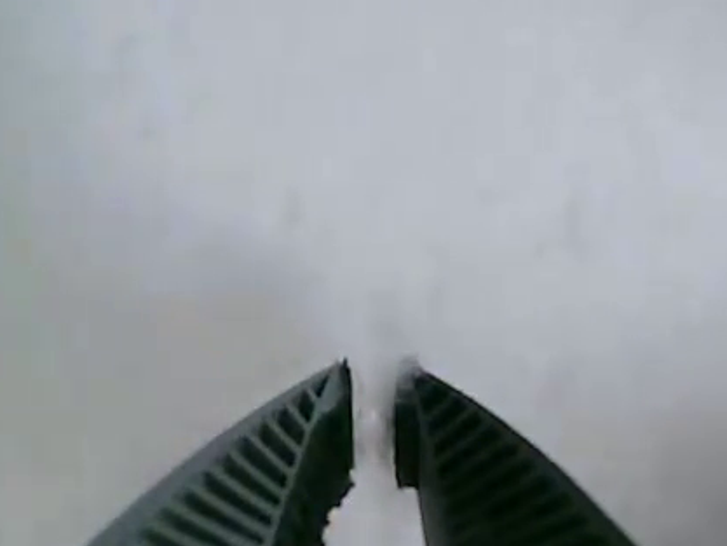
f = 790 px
1. Quick one: depth of point (x=349, y=402)?
approx. 13.1 cm
2. How far does point (x=93, y=21) sit from point (x=593, y=358)?
approx. 12.8 cm
3. Quick one: depth of point (x=166, y=436)?
approx. 16.0 cm
4. How far is point (x=593, y=358) from where the picture was taken?
approx. 15.7 cm
